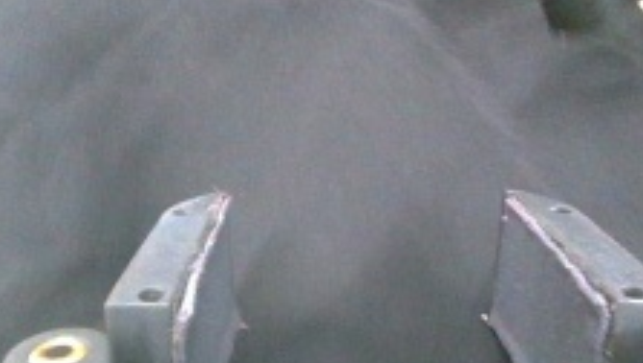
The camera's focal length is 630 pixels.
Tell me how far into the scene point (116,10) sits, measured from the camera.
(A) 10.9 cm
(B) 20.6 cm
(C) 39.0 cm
B

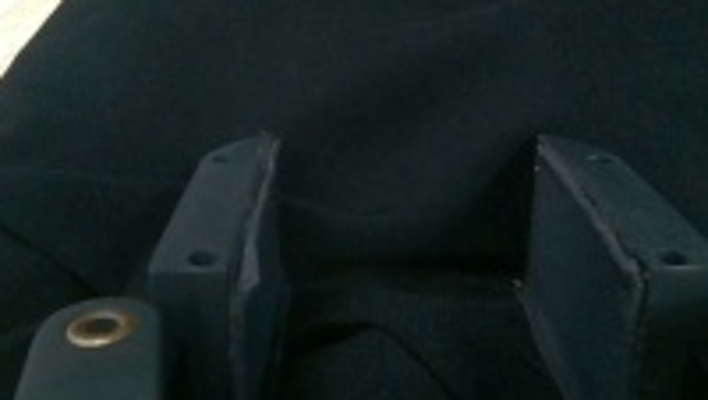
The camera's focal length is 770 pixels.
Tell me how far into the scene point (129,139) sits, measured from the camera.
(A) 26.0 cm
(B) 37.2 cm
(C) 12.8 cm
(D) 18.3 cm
C

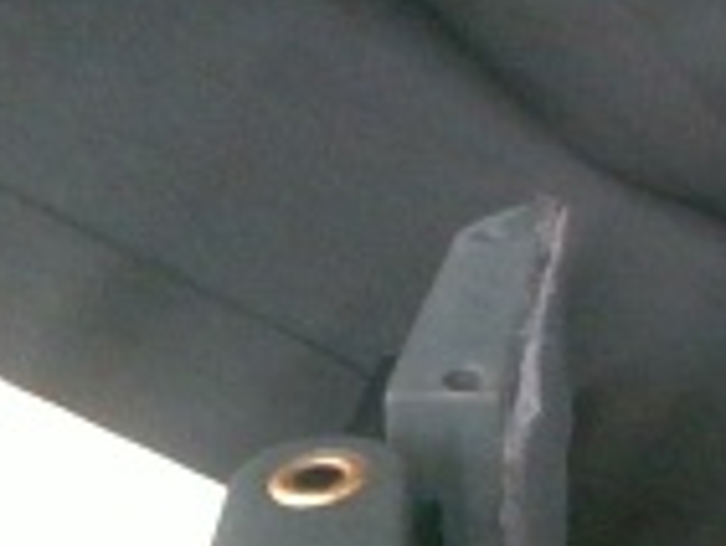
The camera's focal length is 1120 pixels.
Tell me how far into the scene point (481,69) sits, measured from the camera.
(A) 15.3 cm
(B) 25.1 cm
A

